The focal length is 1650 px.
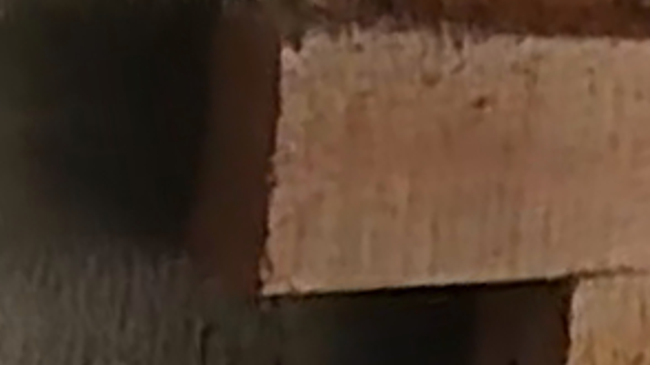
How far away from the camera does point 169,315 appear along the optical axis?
0.378 m

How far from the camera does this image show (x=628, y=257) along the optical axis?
389mm

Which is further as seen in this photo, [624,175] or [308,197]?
[624,175]

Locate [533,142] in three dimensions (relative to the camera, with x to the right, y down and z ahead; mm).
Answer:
(47, -9, 370)

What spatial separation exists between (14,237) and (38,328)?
22mm

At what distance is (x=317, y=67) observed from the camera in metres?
0.341

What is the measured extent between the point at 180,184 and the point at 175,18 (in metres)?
0.037

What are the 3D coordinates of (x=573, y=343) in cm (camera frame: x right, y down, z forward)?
(5.8, 3.8, 38.5)

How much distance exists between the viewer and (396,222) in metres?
0.358

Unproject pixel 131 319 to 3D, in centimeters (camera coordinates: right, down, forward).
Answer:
(-4.4, 3.1, 37.4)

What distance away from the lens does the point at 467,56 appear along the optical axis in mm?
358

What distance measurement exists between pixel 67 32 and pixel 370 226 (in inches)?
3.03

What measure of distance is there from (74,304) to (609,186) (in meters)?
0.125

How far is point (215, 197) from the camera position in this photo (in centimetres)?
37.7

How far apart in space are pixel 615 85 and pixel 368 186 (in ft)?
0.220

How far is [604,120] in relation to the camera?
0.378 metres

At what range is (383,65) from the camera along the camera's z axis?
0.349m

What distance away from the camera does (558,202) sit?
0.377 meters
